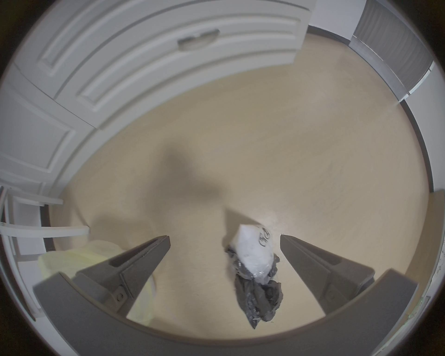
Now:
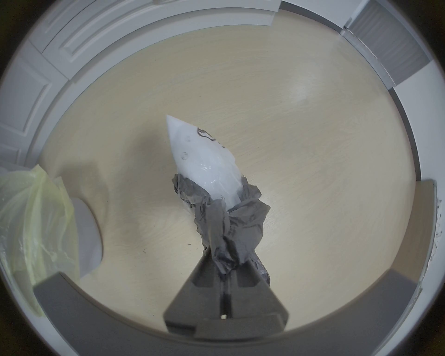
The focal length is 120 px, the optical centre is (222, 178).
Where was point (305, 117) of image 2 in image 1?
[328, 184]
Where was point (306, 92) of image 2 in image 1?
[331, 154]
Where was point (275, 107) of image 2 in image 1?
[305, 181]
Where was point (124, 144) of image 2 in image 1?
[177, 215]
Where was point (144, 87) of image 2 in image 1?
[186, 156]
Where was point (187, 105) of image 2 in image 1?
[232, 184]
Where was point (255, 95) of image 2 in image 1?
[289, 170]
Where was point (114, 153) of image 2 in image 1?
[167, 221]
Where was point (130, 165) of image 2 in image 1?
[185, 234]
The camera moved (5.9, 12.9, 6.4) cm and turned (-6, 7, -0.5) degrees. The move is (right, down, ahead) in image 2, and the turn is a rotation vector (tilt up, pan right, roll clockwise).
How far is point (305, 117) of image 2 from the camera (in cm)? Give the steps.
Same point in image 1: (328, 184)
Lens distortion: too large to triangulate
Depth by eye ~ 22.1 cm
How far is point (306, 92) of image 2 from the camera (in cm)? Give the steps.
Same point in image 1: (331, 154)
Lens distortion: too large to triangulate
Depth by eye ~ 22.9 cm
